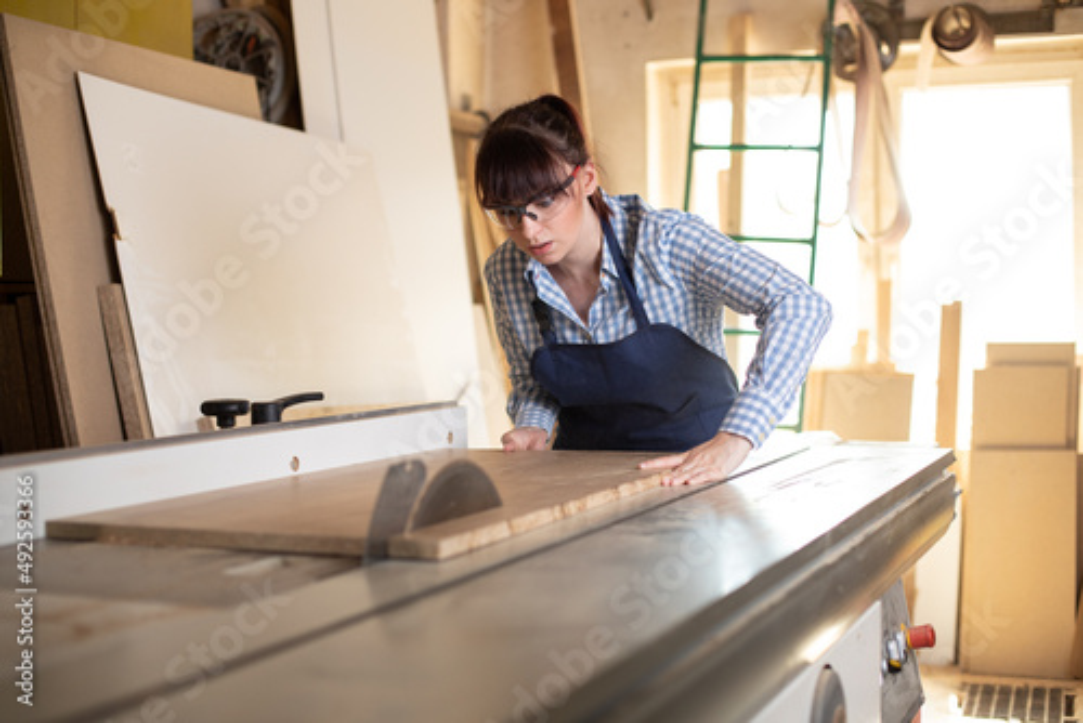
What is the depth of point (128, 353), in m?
2.27
